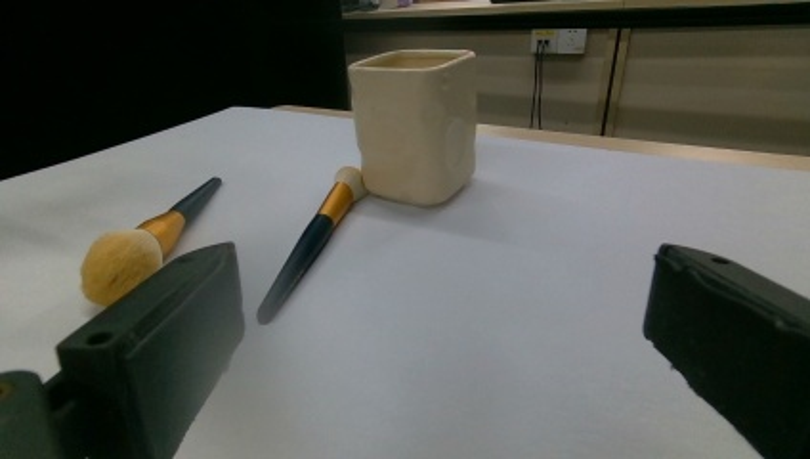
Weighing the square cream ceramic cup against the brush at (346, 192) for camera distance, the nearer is the square cream ceramic cup.
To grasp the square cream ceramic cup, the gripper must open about 9.6 centimeters.
